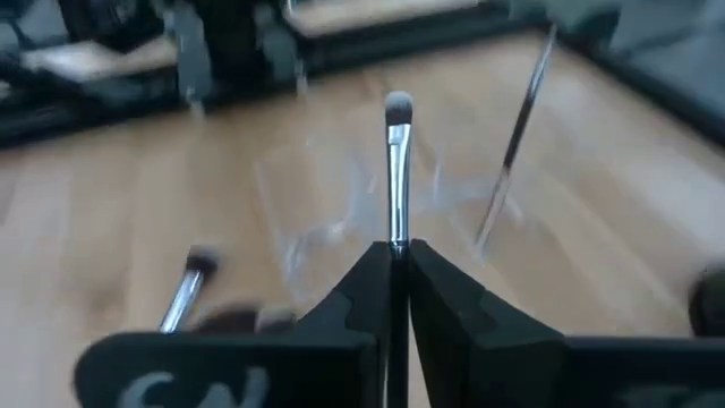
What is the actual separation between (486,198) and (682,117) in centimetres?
22.2

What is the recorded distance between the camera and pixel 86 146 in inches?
13.45

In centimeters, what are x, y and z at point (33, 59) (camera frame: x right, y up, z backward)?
(-29.1, 12.9, -32.2)

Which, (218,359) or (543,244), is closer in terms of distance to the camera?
(218,359)

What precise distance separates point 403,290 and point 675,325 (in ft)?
0.768

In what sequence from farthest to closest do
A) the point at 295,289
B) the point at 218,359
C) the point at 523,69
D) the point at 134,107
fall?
the point at 523,69
the point at 134,107
the point at 295,289
the point at 218,359

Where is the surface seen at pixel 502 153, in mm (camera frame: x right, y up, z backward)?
(129, 47, -336)

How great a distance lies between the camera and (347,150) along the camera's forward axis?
336 mm

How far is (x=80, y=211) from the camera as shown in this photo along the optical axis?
290mm

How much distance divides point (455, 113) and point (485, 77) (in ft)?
0.277

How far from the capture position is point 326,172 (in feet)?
1.043

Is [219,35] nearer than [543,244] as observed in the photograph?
No

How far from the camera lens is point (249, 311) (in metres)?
0.235

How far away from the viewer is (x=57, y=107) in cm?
34.5

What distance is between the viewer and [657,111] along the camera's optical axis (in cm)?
36.1

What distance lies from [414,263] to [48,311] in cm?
26.5

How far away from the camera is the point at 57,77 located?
324 millimetres
